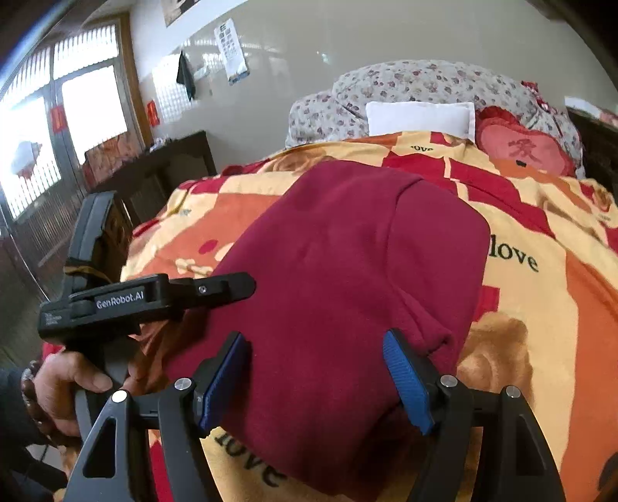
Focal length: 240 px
the white pillow z distance from camera - 620 mm
the garment at pixel (x=347, y=251) camera range - 155 mm
range to the surface at (x=363, y=142) - 468 mm
the surface at (x=315, y=468)/the surface at (x=474, y=361) farther from lens - the surface at (x=474, y=361)
